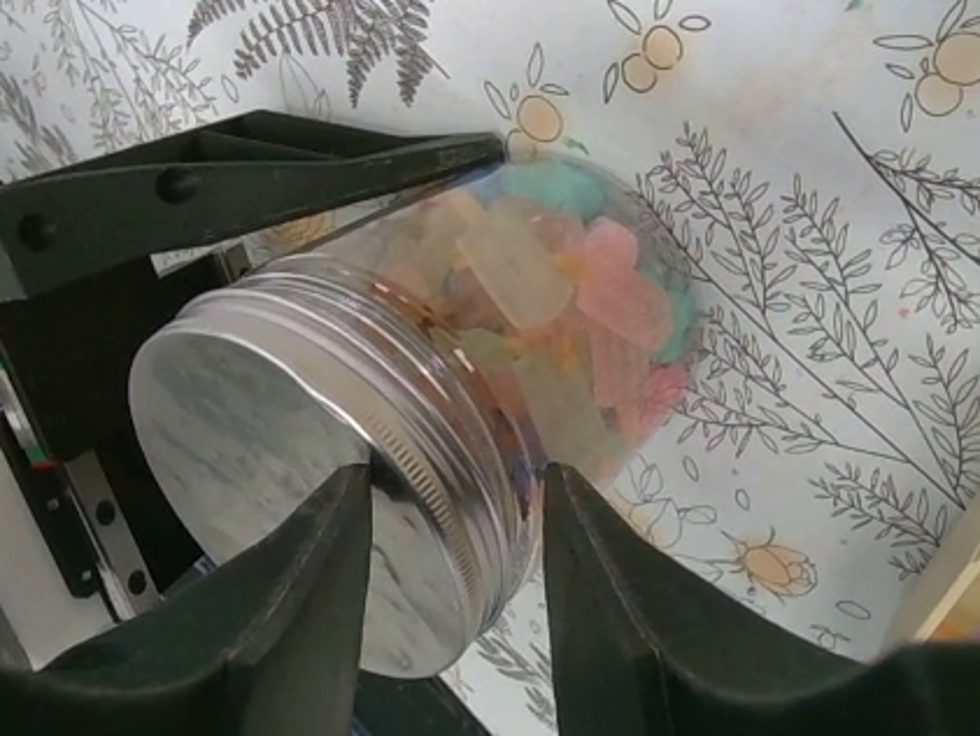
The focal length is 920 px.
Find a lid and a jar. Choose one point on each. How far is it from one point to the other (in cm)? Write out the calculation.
Lid: pixel (285, 380), depth ≈ 14.9 cm
Jar: pixel (496, 329), depth ≈ 17.5 cm
Offset across the image ≈ 3.7 cm
Depth offset = 17.5 - 14.9 = 2.6 cm
Straight-line distance = sqrt(offset across the image^2 + depth offset^2) = sqrt(3.7^2 + 2.6^2) = 4.5 cm
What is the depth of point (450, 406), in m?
0.156
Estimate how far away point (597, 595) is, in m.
0.090
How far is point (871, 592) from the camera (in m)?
0.232
